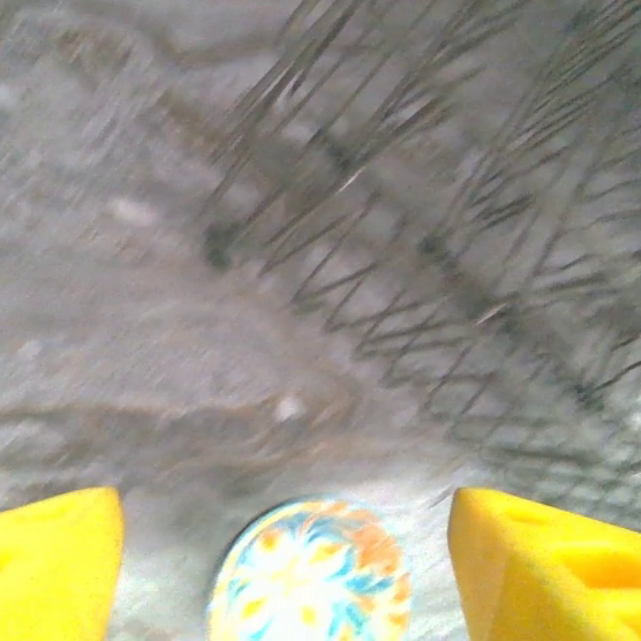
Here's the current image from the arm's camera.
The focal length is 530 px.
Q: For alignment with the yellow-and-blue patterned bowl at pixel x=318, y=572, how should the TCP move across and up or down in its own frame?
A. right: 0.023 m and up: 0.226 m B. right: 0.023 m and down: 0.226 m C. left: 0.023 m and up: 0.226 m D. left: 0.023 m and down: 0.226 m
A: B.
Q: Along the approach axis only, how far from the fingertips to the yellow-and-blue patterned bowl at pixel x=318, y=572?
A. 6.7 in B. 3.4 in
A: A.
